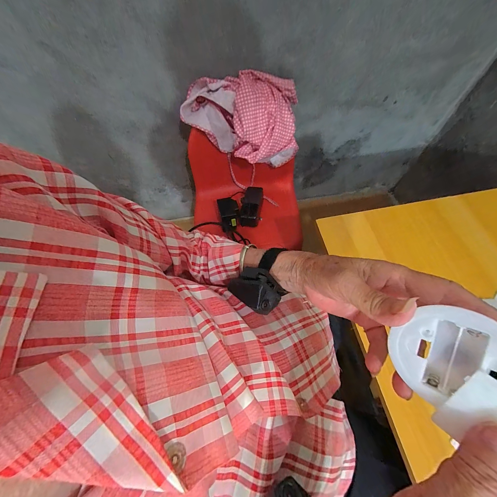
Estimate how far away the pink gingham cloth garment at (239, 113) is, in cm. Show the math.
Endpoints: (180, 118), (295, 118)
Physical size ≈ 31.0 cm
Apparent size = 295 − 180 = 115 px
Focal length ≈ 220 px
Depth = focal length × physical size / apparent size = 220 × 31.0 / 115 = 59.3 cm
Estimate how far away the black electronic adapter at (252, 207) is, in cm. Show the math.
Endpoints: (253, 186), (248, 227)
Physical size ≈ 13.0 cm
Apparent size = √((253 − 248)² + (227 − 186)²) = 41 px
Depth = focal length × physical size / apparent size = 220 × 13.0 / 41 = 69.8 cm
